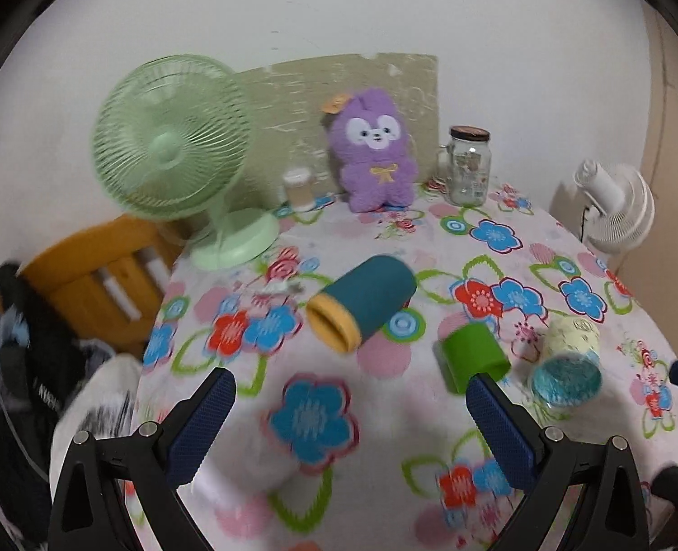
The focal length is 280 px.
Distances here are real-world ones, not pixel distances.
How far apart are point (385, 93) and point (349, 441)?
53.3 cm

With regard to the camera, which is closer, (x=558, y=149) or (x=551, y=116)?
(x=551, y=116)

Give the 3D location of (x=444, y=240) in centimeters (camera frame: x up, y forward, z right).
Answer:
(5.3, 39.2, 15.8)

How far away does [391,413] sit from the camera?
0.217 metres

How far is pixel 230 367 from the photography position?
10.81 inches

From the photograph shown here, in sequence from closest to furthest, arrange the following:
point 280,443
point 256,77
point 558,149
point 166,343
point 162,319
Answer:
point 280,443
point 166,343
point 162,319
point 256,77
point 558,149

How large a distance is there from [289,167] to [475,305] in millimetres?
410

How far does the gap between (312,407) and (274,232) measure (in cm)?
30.9

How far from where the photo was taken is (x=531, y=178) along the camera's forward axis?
1.995 ft

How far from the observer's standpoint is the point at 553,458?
1.81 inches

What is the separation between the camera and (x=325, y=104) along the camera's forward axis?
0.437m

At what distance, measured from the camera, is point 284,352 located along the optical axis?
0.282 metres

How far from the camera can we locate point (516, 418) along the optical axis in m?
0.067

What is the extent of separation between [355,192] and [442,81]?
0.310 metres

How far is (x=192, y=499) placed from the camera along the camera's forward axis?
162 millimetres

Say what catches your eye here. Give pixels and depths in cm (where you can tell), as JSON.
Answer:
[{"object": "glass jar", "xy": [469, 165]}, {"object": "green fan", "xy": [174, 156], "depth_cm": 25.3}, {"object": "purple plush toy", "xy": [375, 152], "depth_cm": 42.2}, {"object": "teal cup", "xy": [369, 302], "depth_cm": 25.5}, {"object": "flowered table", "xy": [391, 428], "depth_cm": 20.6}]

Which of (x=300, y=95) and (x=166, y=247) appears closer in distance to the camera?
(x=300, y=95)

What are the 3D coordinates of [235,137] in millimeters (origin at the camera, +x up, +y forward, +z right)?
(167, 291, -126)
